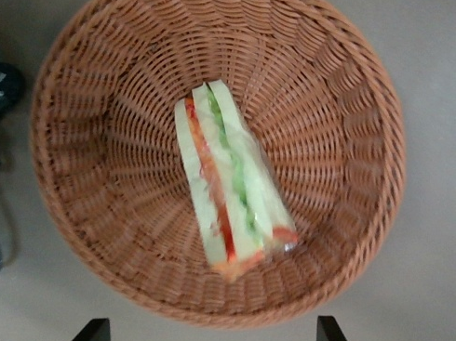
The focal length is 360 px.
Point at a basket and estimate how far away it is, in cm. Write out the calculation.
Position in the image: (131, 54)
Edges: (64, 30), (373, 257)
Size in the image = sqrt((373 - 64)^2 + (257 - 30)^2) = 383 px
True size ≈ 28.5 cm
Depth = focal length * true size / size in the image = 360 * 28.5 / 383 = 26.8 cm
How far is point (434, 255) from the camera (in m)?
0.34
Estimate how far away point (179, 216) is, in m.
0.33
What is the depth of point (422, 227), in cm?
32.9
